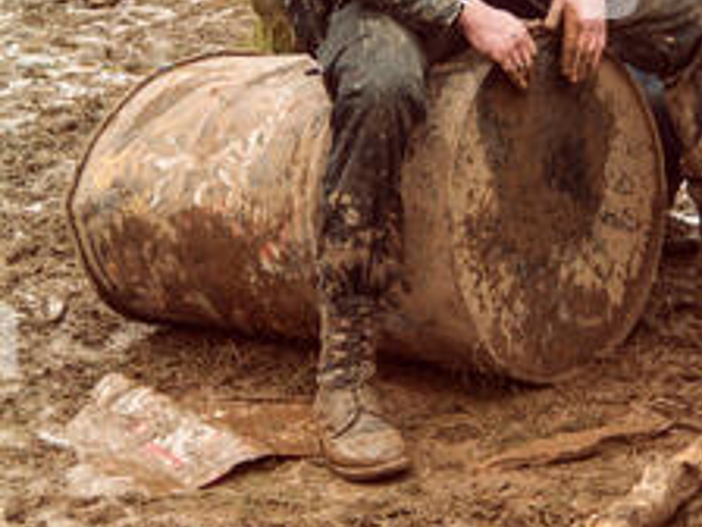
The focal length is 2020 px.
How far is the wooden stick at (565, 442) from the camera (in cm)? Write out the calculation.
Opposite edges: (481, 470), (672, 419)
Physical span ≈ 35.3 cm
Span in pixels = sqrt((672 - 481)^2 + (470 - 419)^2) = 198 px
Depth = focal length * physical span / span in pixels = 2020 * 35.3 / 198 = 360.1 cm
